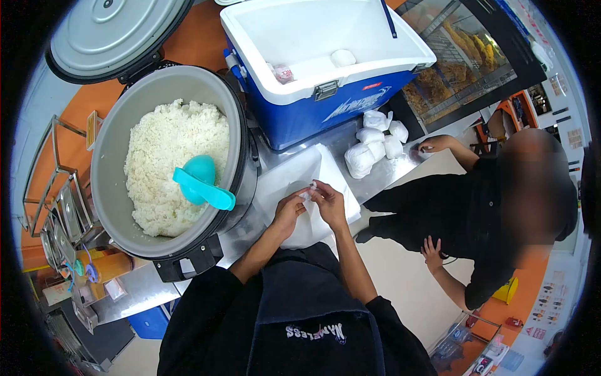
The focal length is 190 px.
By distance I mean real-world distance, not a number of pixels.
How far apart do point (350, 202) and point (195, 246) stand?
19.41 inches

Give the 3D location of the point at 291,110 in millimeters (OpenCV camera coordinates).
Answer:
(-23, -150, 342)

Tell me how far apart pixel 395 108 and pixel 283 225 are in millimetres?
632

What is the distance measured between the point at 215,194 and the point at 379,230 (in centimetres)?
115.9

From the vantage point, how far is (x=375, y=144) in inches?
24.66

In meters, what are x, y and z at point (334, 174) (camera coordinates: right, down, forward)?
(0.100, -0.051, 0.623)

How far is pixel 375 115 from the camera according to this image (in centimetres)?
62.2

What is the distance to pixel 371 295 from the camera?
1.228 ft

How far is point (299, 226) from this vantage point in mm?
586

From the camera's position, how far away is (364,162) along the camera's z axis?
22.44 inches

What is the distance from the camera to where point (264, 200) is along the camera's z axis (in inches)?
23.00

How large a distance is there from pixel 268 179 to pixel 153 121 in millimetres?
381

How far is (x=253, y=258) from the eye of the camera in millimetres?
388

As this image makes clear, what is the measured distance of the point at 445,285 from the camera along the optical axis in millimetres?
532

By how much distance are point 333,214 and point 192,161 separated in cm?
33.5

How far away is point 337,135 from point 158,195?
24.80 inches

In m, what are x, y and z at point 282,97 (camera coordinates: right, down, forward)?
(-0.034, -0.147, 0.279)

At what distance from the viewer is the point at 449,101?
1.450 ft
